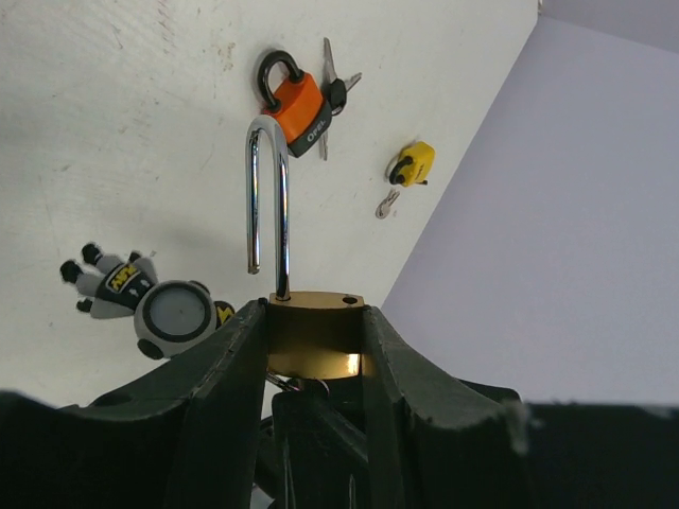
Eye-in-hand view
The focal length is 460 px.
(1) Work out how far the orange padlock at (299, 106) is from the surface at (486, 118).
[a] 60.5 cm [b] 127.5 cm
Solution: a
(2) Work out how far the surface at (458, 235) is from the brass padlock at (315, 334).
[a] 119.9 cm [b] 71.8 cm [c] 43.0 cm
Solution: b
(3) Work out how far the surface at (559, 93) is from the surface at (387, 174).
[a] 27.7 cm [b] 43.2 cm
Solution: b
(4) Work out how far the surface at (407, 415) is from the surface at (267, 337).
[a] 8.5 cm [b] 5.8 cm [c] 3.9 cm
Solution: a
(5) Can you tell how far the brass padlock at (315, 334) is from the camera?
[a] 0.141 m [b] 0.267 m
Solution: a
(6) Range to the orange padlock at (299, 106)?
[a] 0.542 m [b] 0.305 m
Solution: b
